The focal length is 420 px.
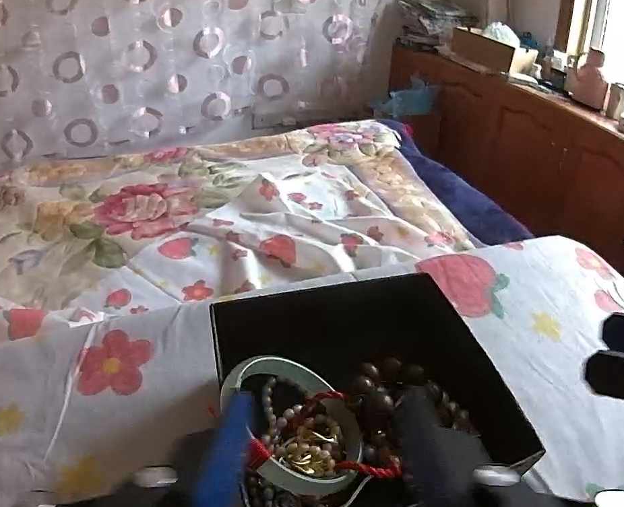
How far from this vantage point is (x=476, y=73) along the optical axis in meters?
1.54

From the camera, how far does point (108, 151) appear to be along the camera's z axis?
5.835ft

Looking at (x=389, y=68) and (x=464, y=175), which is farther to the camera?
(x=389, y=68)

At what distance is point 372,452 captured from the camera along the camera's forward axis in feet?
0.57

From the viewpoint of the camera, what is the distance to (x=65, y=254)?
774 mm

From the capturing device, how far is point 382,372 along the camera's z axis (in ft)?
0.69

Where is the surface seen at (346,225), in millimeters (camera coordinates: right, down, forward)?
(74, -61, 883)

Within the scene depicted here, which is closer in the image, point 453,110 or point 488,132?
point 488,132

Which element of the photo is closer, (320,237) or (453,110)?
(320,237)

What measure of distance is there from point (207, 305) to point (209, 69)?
1.78m

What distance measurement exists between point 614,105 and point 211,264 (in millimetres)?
1517

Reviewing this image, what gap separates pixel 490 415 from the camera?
18.0cm

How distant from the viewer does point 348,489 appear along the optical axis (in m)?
0.17

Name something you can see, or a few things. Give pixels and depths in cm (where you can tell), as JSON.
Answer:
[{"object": "floral quilt", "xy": [166, 211], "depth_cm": 92.5}, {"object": "pale green bangle", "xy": [272, 367]}, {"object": "black open box", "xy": [327, 318], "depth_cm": 22.9}, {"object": "wooden cabinet", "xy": [596, 160], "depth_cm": 111.2}]

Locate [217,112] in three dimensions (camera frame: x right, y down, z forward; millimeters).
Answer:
(-459, -692, 1900)

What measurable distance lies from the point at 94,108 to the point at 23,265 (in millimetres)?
1212

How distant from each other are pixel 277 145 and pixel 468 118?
0.91 meters

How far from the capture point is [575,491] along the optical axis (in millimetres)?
174
